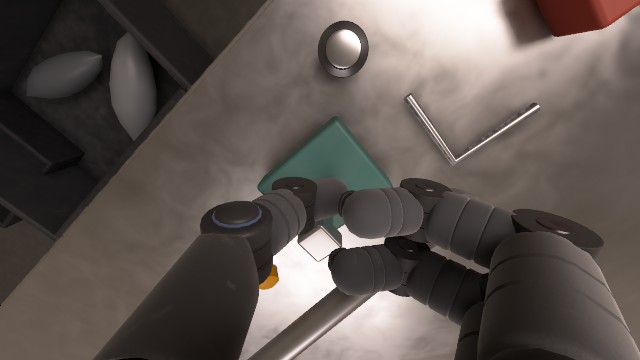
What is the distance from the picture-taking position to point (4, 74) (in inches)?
42.06

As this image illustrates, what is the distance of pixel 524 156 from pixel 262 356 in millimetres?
383

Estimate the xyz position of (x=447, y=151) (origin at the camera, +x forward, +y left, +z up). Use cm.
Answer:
(32.2, -16.6, 3.7)

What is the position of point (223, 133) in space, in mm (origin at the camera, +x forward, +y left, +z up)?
(341, 133, 64)

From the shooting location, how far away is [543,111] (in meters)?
0.308

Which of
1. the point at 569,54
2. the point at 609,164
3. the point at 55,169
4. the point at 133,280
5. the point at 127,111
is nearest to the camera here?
the point at 569,54

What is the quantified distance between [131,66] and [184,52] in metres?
0.261

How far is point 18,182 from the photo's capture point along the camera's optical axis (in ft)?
3.438

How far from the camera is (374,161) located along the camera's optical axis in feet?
1.078

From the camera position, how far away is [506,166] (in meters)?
0.338

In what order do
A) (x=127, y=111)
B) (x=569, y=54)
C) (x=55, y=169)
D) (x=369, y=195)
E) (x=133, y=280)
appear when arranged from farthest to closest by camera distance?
(x=55, y=169) > (x=127, y=111) > (x=133, y=280) > (x=569, y=54) > (x=369, y=195)

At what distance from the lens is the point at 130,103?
1.002 m

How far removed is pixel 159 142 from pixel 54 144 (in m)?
1.312

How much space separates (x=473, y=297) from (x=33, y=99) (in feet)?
5.971

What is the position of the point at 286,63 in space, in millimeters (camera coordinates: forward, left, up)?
(303, 41, 142)

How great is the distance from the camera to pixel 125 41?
3.092ft

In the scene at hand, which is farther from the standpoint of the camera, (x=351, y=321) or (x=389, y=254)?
(x=351, y=321)

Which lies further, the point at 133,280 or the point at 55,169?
the point at 55,169

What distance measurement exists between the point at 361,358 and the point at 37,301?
656 millimetres

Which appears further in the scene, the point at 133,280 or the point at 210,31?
the point at 210,31

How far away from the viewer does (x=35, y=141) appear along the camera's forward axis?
111.0 cm

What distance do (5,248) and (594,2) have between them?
2684 millimetres

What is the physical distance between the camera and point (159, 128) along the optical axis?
1.126ft
